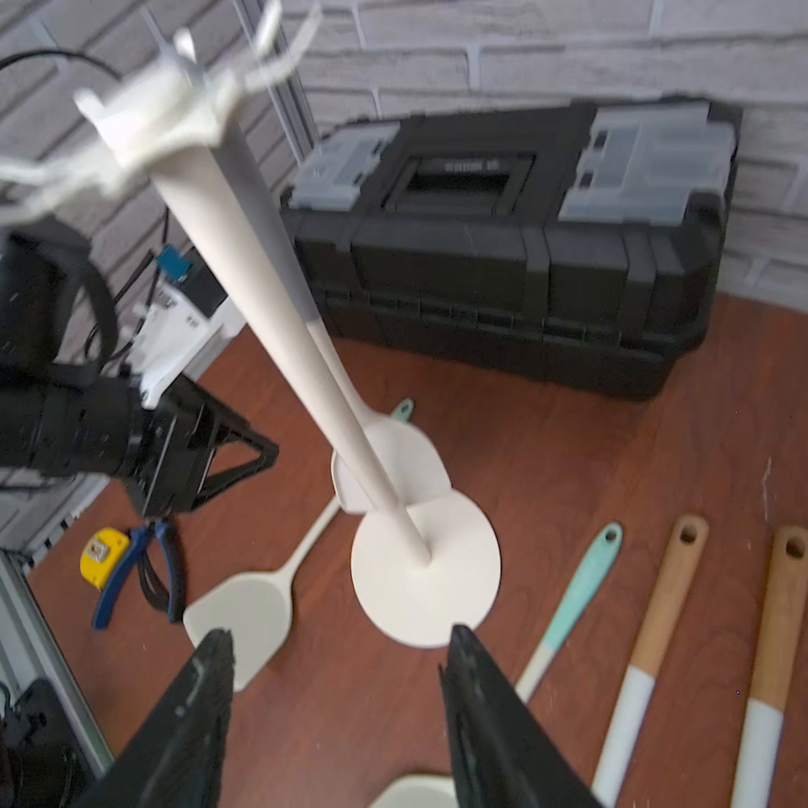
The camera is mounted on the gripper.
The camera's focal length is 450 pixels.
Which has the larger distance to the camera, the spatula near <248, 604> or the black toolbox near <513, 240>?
The spatula
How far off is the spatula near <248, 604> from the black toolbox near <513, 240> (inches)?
Around 15.5 in
